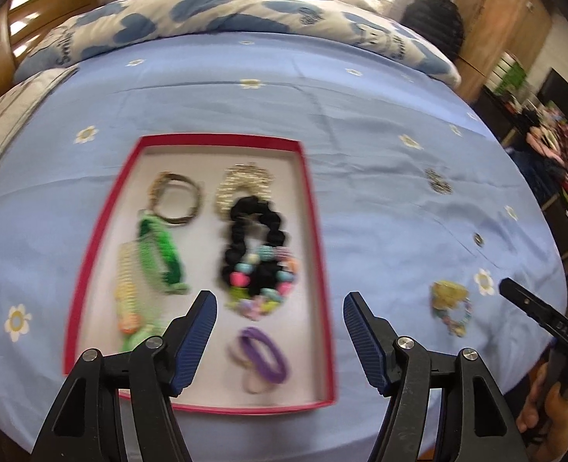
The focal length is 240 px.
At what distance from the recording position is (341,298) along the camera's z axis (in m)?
0.21

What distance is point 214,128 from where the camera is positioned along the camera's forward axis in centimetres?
31.5

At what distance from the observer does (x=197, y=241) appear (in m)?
0.22

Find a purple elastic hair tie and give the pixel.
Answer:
(262, 353)

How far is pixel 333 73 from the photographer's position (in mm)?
508

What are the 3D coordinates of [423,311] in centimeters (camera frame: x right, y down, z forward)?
(15.3, 8.7, 21.9)

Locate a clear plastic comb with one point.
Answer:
[126, 273]

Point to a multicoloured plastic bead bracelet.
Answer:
(262, 285)

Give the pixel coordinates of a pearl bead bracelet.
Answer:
(245, 182)

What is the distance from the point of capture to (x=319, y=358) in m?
0.17

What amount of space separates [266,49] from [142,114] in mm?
431

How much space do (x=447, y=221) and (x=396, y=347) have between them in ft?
1.06

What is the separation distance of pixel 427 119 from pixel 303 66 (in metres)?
0.35

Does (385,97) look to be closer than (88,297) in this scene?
No

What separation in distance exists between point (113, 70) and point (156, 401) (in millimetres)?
701

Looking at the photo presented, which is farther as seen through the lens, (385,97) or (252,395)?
(385,97)

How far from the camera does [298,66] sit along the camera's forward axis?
49.0cm

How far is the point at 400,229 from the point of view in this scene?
278 millimetres

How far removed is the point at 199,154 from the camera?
11.05 inches

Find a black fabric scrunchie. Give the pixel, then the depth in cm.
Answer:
(252, 235), 22.5 cm

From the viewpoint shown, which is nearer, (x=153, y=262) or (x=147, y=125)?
(x=153, y=262)

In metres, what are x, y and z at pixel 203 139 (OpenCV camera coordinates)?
(-0.102, -0.116, 0.276)

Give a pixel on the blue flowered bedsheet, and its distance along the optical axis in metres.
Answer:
[368,107], 0.440 metres
